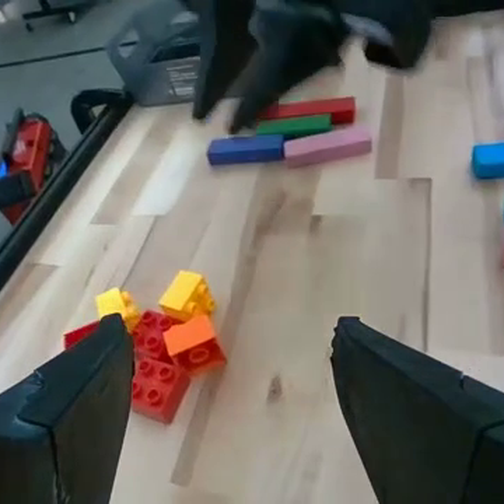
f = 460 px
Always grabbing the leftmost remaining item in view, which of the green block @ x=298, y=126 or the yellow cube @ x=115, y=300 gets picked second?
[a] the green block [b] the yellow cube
[a]
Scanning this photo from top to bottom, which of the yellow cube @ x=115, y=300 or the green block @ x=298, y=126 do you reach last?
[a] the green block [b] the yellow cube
[b]
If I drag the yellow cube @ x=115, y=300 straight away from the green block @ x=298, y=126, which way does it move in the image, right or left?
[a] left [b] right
[a]
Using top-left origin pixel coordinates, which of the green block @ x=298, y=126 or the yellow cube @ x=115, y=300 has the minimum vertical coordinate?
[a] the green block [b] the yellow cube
[a]
